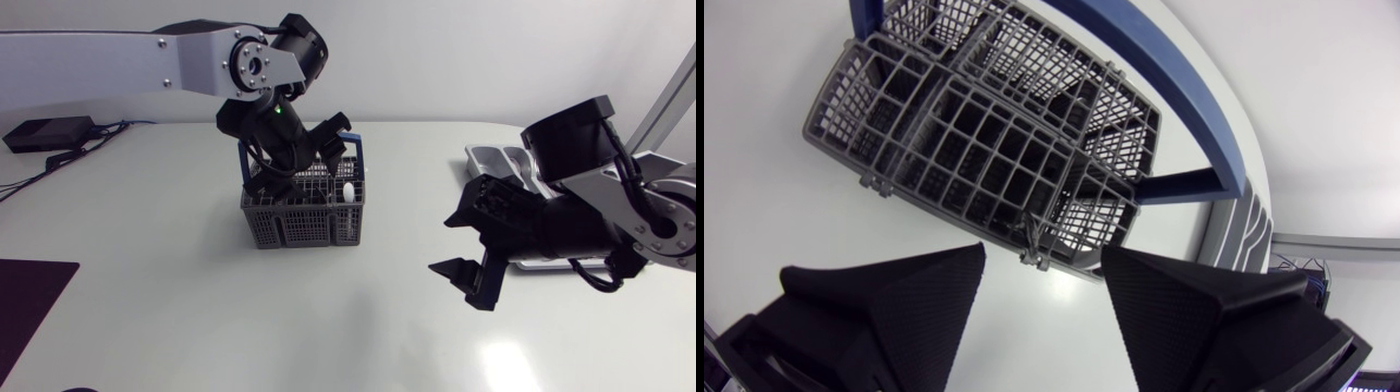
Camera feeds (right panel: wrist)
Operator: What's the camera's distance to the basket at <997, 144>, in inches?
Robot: Somewhere near 5.8 in.
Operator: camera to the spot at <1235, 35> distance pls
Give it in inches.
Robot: I'd say 15.3 in.
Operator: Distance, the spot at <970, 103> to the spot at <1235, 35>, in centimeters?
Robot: My estimate is 57.7 cm.
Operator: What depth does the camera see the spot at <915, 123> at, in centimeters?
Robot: I'd estimate 12.5 cm.
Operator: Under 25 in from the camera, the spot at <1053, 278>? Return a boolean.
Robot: True
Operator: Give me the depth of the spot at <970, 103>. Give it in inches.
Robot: Roughly 5.5 in from the viewpoint.
